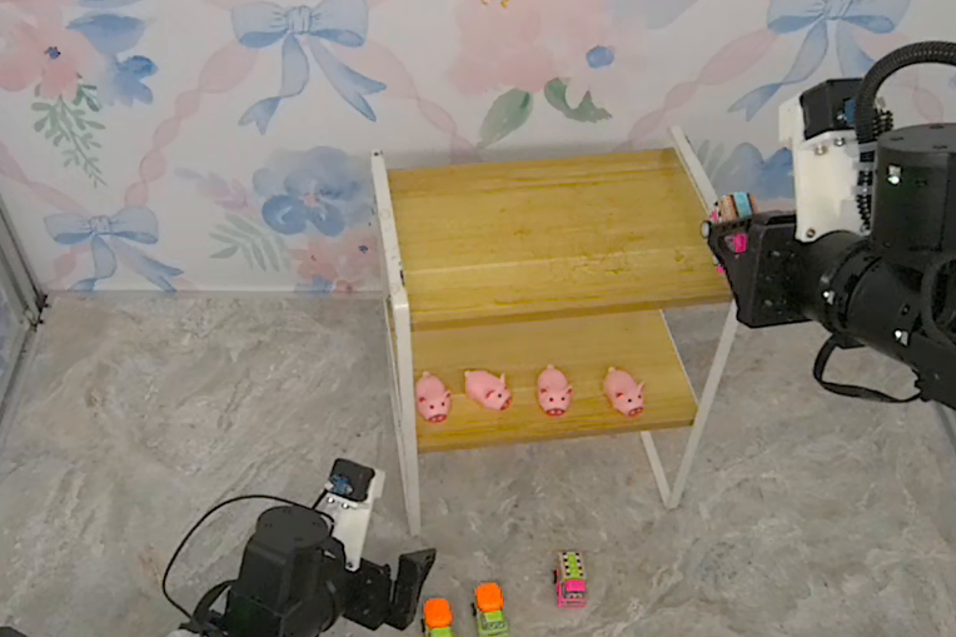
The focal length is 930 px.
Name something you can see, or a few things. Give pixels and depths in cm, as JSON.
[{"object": "pink toy pig", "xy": [623, 392], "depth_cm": 89.7}, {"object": "pink green toy truck", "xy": [573, 592], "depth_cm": 94.4}]
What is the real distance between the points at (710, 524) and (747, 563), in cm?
5.7
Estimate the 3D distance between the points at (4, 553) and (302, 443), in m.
0.337
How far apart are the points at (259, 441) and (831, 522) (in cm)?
64.3
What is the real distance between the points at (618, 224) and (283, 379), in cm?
48.8
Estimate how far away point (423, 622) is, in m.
0.926
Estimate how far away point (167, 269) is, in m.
1.230
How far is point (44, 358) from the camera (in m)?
1.179
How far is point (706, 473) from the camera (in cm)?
105.9
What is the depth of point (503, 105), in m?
1.051
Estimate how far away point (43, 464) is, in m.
1.069
